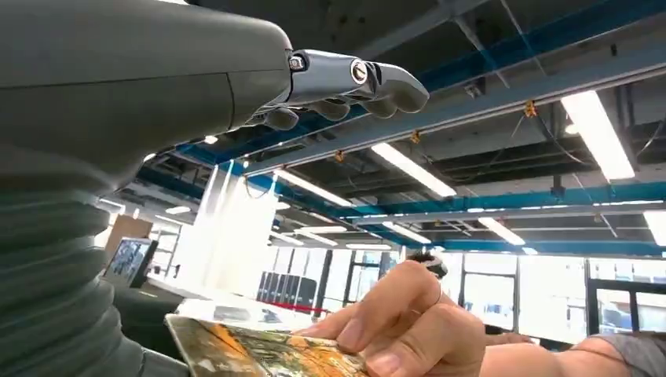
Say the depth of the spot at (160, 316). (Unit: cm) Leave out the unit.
57.1

